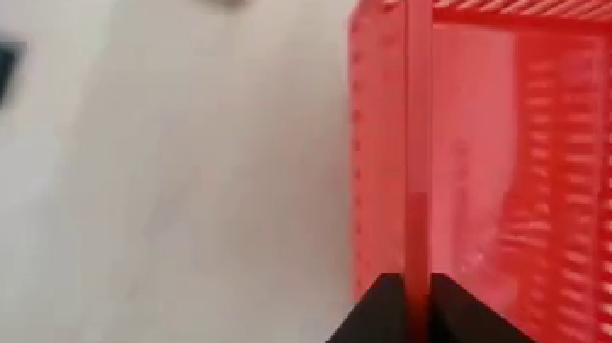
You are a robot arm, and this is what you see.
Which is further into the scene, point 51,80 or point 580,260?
That would be point 51,80.

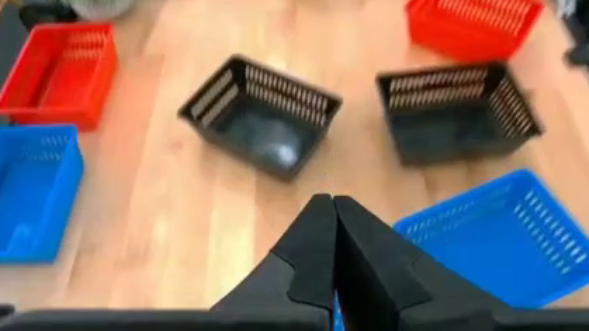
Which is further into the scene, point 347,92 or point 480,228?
That would be point 347,92.

